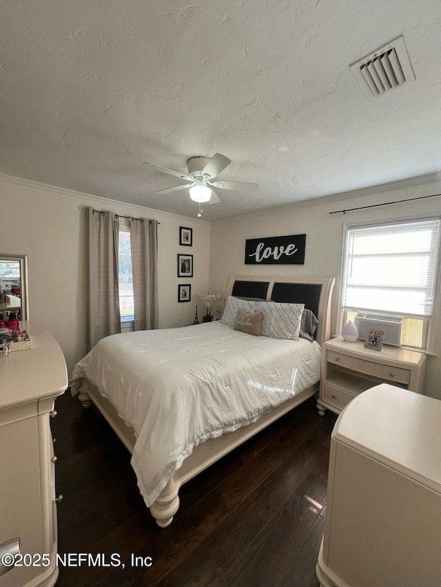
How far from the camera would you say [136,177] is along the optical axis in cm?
236

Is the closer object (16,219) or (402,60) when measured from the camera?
(402,60)

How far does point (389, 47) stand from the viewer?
97cm

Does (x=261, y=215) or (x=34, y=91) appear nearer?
(x=34, y=91)

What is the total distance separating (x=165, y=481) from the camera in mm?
1286

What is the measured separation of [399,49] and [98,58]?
1320mm

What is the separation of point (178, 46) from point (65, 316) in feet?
9.67

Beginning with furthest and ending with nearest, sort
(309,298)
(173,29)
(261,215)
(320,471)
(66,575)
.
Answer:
(261,215)
(309,298)
(320,471)
(66,575)
(173,29)

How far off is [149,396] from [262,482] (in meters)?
1.05

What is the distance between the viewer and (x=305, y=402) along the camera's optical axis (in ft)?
9.12

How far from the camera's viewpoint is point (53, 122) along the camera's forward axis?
1.51 meters

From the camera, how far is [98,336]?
9.98 ft

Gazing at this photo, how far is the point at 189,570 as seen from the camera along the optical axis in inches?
45.8

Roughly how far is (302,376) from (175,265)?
264 cm

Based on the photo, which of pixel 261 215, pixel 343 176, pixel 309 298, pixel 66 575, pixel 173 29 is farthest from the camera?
pixel 261 215

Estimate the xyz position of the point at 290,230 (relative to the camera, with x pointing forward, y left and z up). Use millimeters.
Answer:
(3277, -991, 898)

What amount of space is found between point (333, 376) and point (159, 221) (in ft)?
10.7

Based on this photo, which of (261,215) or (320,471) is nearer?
(320,471)

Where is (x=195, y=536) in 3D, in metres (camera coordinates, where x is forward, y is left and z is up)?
(1.31, 0.14, -1.38)

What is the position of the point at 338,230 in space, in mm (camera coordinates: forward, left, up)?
(2818, -1439, 772)

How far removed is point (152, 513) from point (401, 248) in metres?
3.04

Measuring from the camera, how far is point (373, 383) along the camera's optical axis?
252cm

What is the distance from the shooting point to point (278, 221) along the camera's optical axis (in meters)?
3.40
